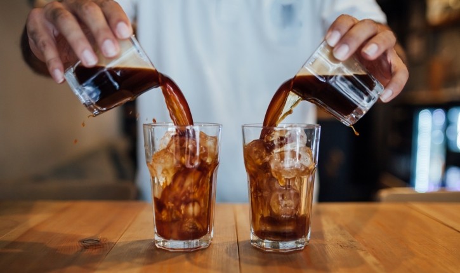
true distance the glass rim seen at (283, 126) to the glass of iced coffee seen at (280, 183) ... 6.5 centimetres
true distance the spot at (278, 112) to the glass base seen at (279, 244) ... 15.0 centimetres
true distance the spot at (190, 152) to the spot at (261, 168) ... 8.0 centimetres
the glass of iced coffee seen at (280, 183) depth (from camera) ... 75.7 centimetres
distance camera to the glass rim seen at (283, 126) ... 77.2 centimetres
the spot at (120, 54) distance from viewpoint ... 74.3 centimetres
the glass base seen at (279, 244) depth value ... 76.6 centimetres
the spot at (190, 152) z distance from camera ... 75.2 centimetres
